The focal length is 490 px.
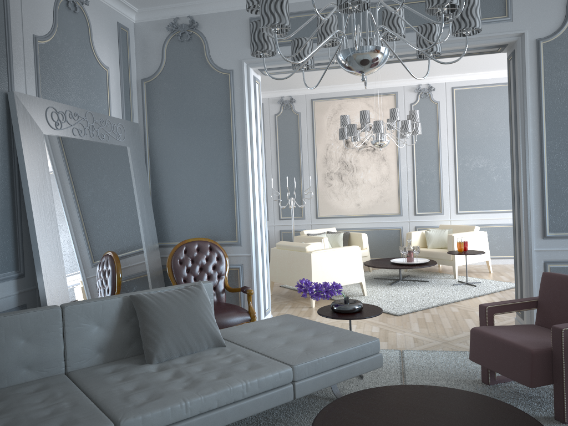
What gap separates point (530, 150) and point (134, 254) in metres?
3.02

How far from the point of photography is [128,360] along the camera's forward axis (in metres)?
2.41

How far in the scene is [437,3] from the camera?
1729 millimetres

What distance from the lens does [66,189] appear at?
10.1 ft

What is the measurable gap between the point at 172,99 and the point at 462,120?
461 cm

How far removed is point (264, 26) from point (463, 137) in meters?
5.89

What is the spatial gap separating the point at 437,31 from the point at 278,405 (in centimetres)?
187

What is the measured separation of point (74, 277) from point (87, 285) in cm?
14

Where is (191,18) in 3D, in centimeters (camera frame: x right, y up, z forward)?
(-76, 154, 407)

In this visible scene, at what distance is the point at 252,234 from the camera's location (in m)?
4.04

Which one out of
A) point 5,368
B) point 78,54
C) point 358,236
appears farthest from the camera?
point 358,236

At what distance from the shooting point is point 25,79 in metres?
2.91

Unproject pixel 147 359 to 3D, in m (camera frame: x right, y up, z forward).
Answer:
(-0.65, -0.73, 2.34)

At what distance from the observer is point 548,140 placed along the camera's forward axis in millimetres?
3543

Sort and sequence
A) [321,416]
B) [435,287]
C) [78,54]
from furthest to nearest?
[435,287], [78,54], [321,416]

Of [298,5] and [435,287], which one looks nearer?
[298,5]

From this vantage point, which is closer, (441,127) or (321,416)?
(321,416)

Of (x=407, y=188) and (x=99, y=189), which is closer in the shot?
(x=99, y=189)

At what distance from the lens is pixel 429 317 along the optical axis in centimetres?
435

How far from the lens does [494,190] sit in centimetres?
704

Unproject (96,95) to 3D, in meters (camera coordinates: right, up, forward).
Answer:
(-1.37, 0.80, 3.61)

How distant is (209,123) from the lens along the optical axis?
13.4ft

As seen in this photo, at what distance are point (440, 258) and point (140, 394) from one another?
494cm
